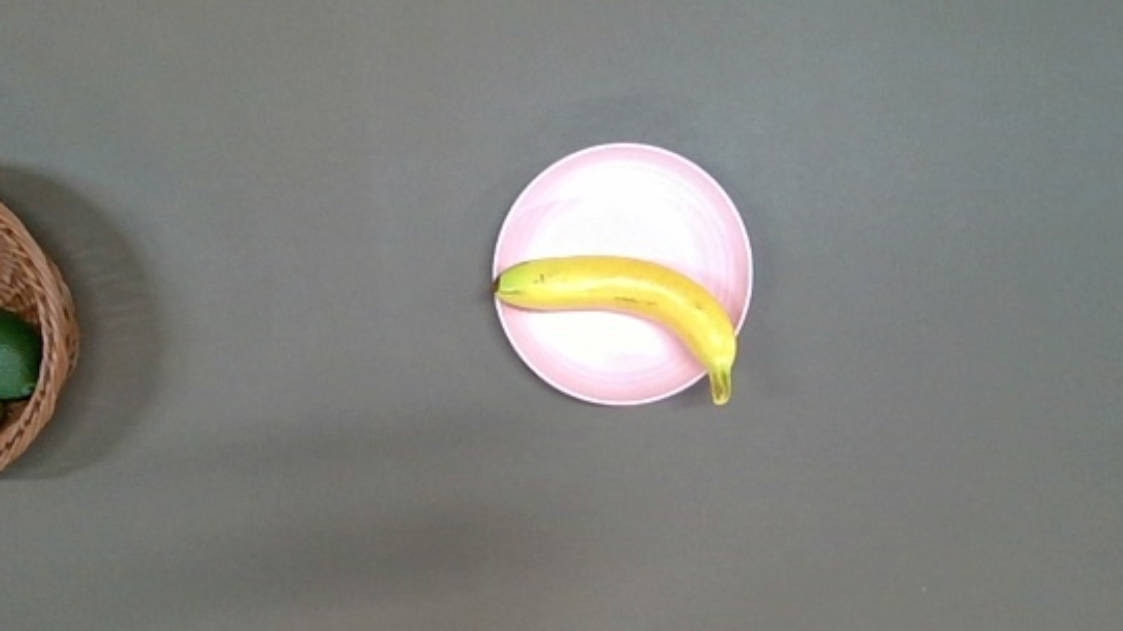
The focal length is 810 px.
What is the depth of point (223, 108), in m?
0.618
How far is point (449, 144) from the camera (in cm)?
62.2
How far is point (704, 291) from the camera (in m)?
0.609
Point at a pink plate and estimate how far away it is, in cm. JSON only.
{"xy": [634, 200], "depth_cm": 62.1}
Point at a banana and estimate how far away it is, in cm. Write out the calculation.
Position in the image: (634, 287)
Opposite edges: (532, 259), (733, 354)
Size in pixels = √((733 - 532)² + (354 - 259)²) = 222 px
Real size ≈ 16.6 cm
Distance = focal length × real size / size in pixels = 810 × 16.6 / 222 = 60.6 cm
